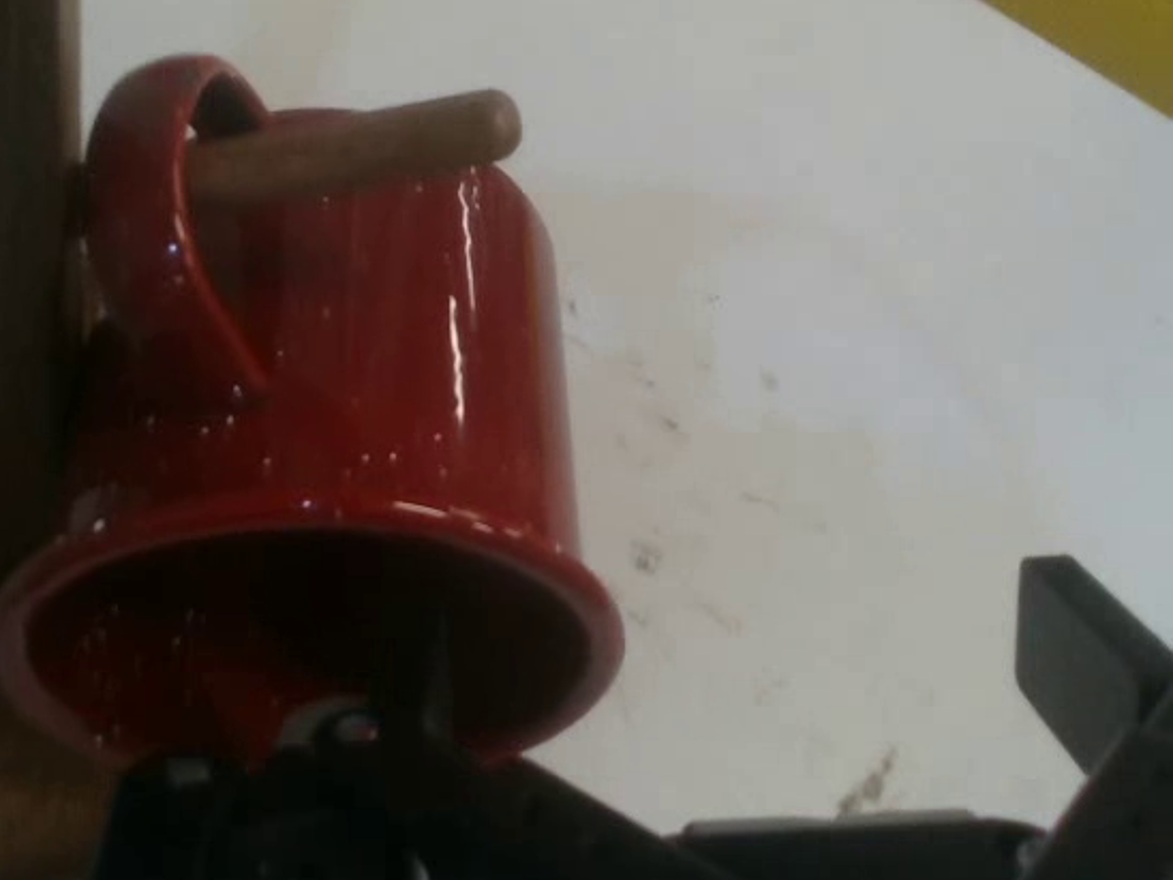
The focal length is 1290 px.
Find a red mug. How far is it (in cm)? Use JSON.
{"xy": [320, 450], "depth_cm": 18.4}
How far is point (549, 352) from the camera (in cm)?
22.2
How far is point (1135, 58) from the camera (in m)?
0.75
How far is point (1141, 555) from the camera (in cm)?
37.5
